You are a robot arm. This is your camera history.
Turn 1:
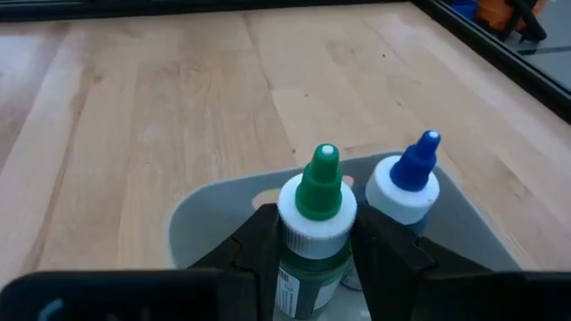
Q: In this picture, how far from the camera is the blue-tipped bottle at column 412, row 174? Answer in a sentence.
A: I'd estimate 11.2 cm.
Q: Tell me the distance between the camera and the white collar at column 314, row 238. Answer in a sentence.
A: The camera is 8.9 cm from the white collar at column 314, row 238.
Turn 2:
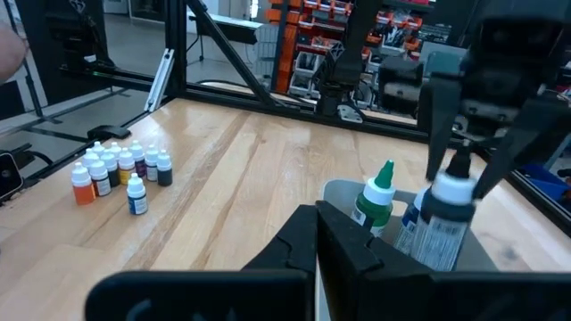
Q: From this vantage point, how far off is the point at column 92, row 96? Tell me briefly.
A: Around 268.0 cm.
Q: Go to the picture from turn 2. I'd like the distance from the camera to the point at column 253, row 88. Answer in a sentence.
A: The point at column 253, row 88 sits about 65.8 cm away.
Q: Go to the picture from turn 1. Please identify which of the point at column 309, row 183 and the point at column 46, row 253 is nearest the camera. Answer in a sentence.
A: Pretty sure it's the point at column 309, row 183.
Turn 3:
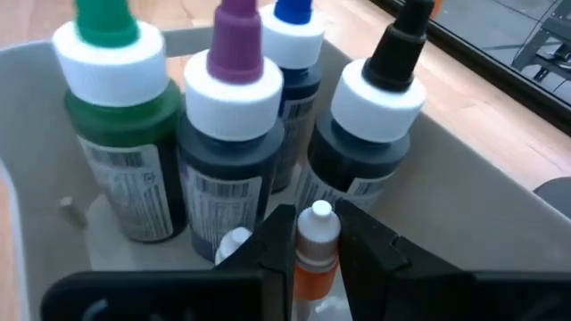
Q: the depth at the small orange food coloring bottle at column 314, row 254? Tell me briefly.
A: 9.3 cm.
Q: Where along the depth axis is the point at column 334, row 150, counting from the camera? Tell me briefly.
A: 9.8 cm from the camera.
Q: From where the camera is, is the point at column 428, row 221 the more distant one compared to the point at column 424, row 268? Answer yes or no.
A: yes
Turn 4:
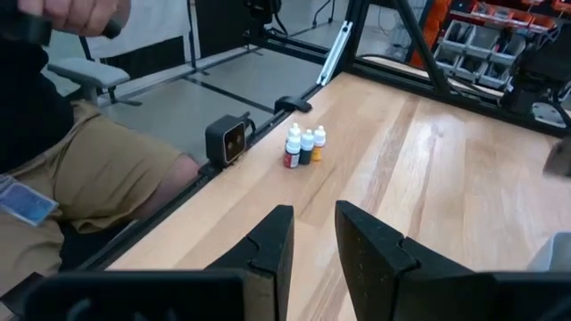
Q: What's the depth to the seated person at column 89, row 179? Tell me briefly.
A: Approximately 40.2 cm.
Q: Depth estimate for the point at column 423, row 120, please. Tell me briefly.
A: Somewhere near 53.1 cm.
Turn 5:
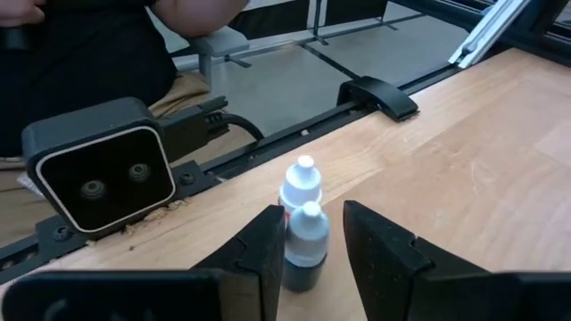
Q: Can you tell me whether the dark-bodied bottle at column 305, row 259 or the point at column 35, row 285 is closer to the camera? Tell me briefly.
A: The point at column 35, row 285, I think.
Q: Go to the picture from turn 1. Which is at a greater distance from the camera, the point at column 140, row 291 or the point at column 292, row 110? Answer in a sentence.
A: The point at column 292, row 110, it's more distant.
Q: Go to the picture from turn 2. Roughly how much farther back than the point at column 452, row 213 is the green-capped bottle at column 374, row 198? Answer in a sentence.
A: Depth difference is 6.9 cm.
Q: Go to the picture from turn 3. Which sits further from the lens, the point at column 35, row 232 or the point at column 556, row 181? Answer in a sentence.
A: The point at column 556, row 181, it's more distant.
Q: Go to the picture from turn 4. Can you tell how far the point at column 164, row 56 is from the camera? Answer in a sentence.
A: It's roughly 226.0 cm from the lens.
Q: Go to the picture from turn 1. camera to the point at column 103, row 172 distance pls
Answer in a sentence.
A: It's about 23.5 cm away.
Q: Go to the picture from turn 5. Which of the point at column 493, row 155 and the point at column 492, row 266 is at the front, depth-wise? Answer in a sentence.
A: It looks like the point at column 492, row 266 is nearer.
